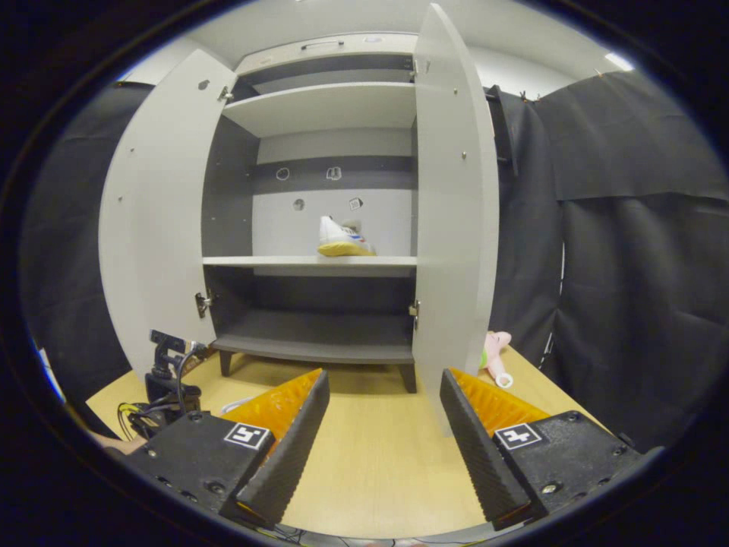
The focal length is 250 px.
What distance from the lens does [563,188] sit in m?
0.745

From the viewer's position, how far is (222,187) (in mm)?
506

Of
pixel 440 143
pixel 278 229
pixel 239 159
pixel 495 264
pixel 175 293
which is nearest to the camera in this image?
pixel 495 264

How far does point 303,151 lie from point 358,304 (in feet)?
1.858

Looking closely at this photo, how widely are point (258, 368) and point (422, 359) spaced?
1.419ft

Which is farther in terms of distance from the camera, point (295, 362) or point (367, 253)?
point (295, 362)

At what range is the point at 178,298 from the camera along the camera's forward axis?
14.65 inches

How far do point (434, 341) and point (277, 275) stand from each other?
54.8 centimetres

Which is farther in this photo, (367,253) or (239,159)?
(239,159)

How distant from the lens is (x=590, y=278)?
0.678 meters

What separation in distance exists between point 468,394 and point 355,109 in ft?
2.279

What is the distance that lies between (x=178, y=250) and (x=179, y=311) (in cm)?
13.5

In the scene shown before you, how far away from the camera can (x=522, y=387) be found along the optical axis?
1.524ft

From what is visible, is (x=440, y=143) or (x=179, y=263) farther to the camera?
(x=179, y=263)

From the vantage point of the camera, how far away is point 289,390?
0.115 meters

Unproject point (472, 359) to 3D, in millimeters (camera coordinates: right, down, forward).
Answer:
(100, 91, 198)

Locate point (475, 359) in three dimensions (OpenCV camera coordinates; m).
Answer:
(0.104, 0.092, 0.198)

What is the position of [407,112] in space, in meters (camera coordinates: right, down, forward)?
(0.103, -0.487, 0.503)

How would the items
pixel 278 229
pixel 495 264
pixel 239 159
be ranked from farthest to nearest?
1. pixel 278 229
2. pixel 239 159
3. pixel 495 264

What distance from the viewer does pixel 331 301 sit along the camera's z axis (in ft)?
2.332

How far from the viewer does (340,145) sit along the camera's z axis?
65.0 centimetres

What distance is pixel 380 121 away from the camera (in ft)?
1.889

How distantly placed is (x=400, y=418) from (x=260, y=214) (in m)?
0.733
